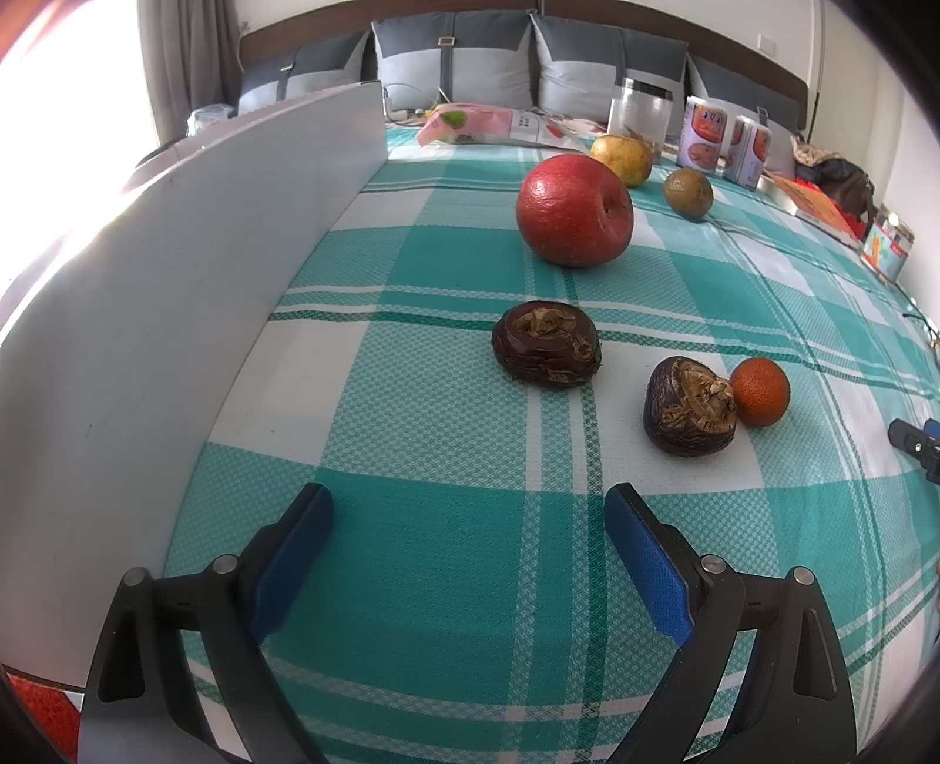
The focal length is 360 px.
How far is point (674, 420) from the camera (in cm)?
11.4
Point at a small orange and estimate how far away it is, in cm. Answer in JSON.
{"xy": [761, 391], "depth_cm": 11.4}
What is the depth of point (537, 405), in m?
0.139
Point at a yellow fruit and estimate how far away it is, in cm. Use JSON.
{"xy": [621, 160], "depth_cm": 27.2}
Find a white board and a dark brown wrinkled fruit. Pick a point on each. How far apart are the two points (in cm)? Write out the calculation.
White board: at (177, 306), depth: about 10.5 cm
Dark brown wrinkled fruit: at (547, 351), depth: about 13.2 cm
Gap in the image plane: about 14.3 cm
Depth gap = 13.2 - 10.5 = 2.7 cm
Total distance = sqrt(gap in the image plane^2 + depth gap^2) = sqrt(14.3^2 + 2.7^2) = 14.6 cm
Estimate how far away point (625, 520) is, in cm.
9.4
